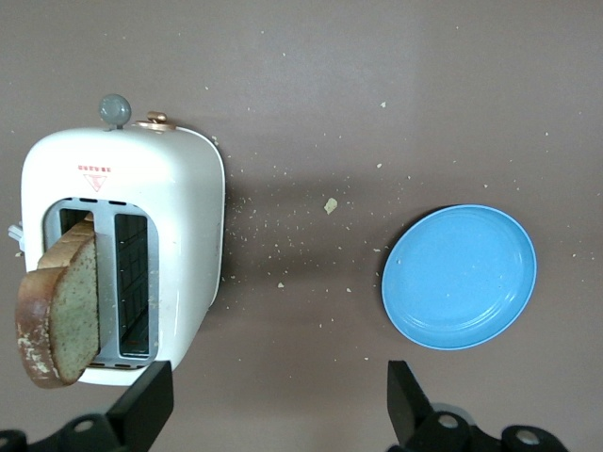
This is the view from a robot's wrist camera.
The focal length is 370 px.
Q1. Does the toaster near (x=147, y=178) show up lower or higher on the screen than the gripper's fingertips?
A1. The toaster near (x=147, y=178) is higher in the picture.

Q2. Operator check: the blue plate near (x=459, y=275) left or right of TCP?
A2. Right for the blue plate near (x=459, y=275).

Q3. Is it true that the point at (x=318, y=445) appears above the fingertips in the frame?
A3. No.

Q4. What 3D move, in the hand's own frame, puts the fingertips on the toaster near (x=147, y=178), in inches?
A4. Move 4.2 inches left, 3.6 inches up and 4.6 inches forward.

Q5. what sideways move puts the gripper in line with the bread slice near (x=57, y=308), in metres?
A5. For the bread slice near (x=57, y=308): 0.155 metres left.

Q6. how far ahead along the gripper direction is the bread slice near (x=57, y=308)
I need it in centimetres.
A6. 7.8 centimetres or so.

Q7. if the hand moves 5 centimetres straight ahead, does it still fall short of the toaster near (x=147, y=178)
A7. yes

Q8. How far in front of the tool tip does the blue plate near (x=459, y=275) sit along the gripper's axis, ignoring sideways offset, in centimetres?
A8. Roughly 31.1 centimetres ahead of the tips.

